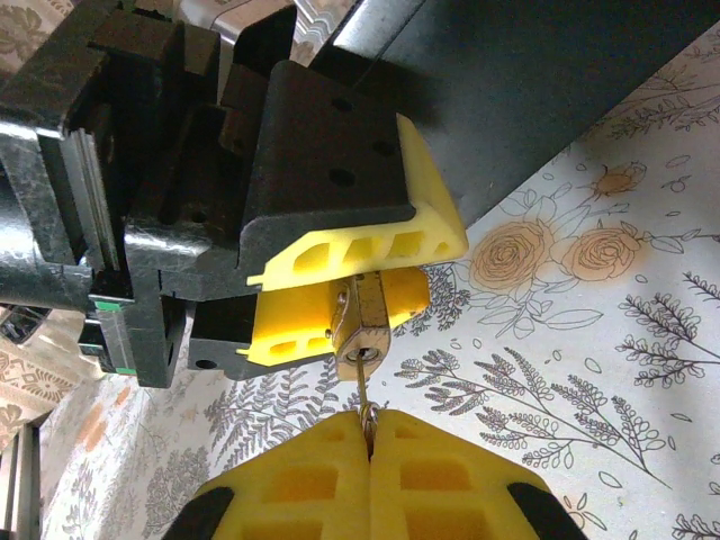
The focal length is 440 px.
Question: Is pixel x=515, y=423 more in the foreground than pixel x=177, y=24? Write 1 for yes and 0 for no.
Answer: 0

Question: Calculate the distance from pixel x=241, y=159 to pixel x=515, y=423. In cm, please.
Answer: 12.8 centimetres

Question: Of pixel x=530, y=37 and pixel x=56, y=39, which sits deeper in the scene?
Answer: Pixel x=530, y=37

Question: Depth to pixel x=692, y=167, please. In cm, please.
Answer: 17.0 centimetres

Question: I need to know if pixel x=241, y=159 is closer than 5 centimetres to the camera. Write 1 for yes and 0 for no.
Answer: 0

Question: I want to know how far pixel x=249, y=469 is from the camera. In cm, please.
Answer: 6.9 centimetres

Question: How far is pixel x=56, y=39 to pixel x=249, y=469 (cm)?
Answer: 7.6 centimetres

Question: How much distance lies between pixel x=692, y=167 and pixel x=177, y=24, point to point (cm)?
Answer: 18.6 centimetres

